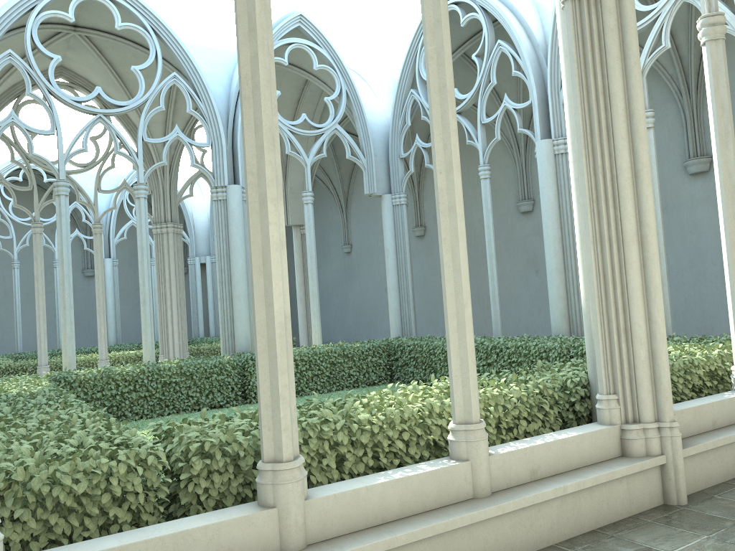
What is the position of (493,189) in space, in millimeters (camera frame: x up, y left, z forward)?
(2361, -3467, 17521)

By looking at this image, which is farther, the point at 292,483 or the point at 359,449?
the point at 359,449

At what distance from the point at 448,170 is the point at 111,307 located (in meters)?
21.3

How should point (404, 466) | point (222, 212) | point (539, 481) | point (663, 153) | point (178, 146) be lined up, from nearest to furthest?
point (404, 466) < point (539, 481) < point (222, 212) < point (663, 153) < point (178, 146)

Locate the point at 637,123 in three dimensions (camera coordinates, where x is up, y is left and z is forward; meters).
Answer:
(1.13, -2.02, 4.75)

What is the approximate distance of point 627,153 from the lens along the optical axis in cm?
476

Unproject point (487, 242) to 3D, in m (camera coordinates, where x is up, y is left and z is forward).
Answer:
(0.60, -2.19, 11.68)

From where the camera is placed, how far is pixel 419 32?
13.2 metres

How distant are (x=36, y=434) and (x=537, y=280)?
13.9 m

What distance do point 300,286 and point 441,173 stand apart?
46.0 feet

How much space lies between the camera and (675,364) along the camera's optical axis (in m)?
5.74

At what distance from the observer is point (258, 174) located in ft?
11.0

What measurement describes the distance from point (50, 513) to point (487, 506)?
7.72ft

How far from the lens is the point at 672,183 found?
13080 mm

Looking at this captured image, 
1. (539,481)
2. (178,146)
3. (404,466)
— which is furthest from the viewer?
(178,146)

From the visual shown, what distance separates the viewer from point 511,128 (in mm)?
16337

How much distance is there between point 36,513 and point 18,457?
46cm

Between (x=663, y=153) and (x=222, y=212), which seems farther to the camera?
(x=663, y=153)

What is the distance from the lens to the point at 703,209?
41.2ft

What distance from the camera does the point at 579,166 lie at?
4.84 meters

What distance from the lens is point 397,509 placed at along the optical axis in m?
3.60

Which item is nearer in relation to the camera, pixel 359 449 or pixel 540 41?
pixel 359 449

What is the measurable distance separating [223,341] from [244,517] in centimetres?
902
